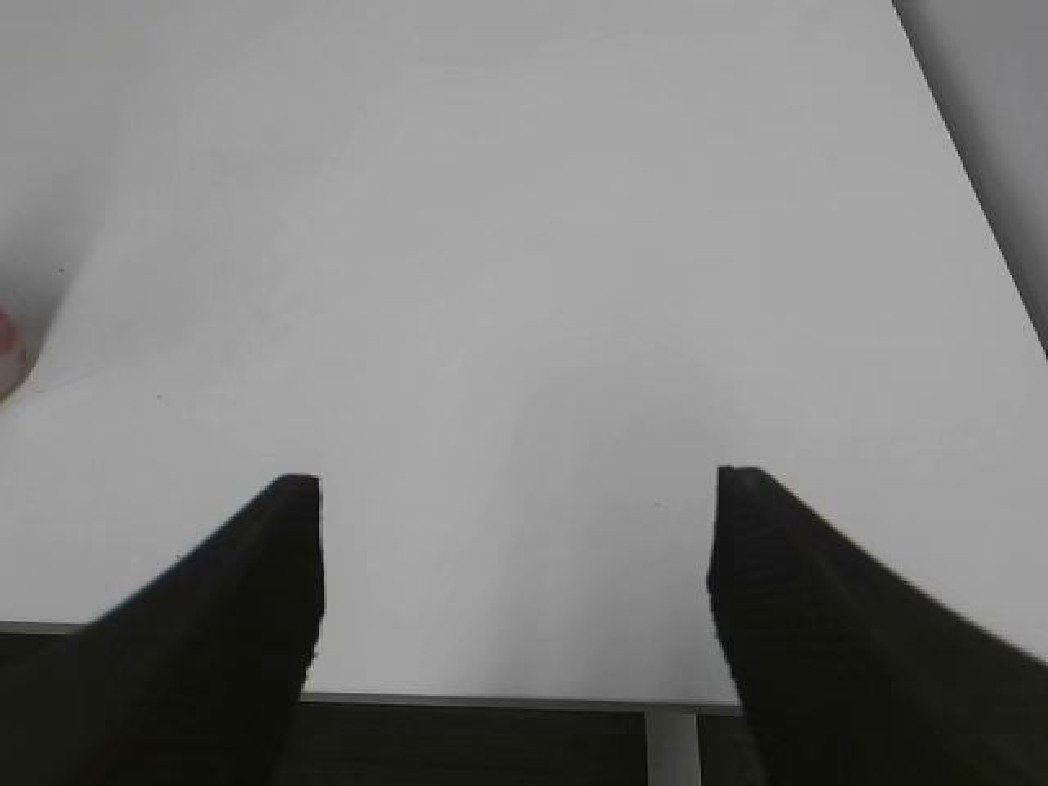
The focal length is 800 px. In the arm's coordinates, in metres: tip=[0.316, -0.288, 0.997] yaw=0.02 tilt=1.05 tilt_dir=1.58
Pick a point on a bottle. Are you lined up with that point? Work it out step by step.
Bottle: at (9, 347)
Where the gripper would land if lowered vertically: (495, 783)
Gap right in the picture ≈ -0.251 m
Gap up in the picture ≈ 0.201 m
Picture right, in the arm's axes = (cos(yaw), sin(yaw)) = (cos(0.02), sin(0.02)) = (1.000, 0.020)
Picture up, in the arm's axes = (-sin(yaw), cos(yaw)) = (-0.020, 1.000)
Move = gap right × picture right + gap up × picture up = -0.251 × (1.000, 0.020) + 0.201 × (-0.020, 1.000) = (-0.255, 0.196) m
Goal = tip + move = (0.316, -0.288) + (-0.255, 0.196) = (0.061, -0.092) m
Distance to move = √((-0.255)² + 0.196²) = 0.322 m
Lined up (within 0.02 m)? 0.322 ≥ 0.02, so no
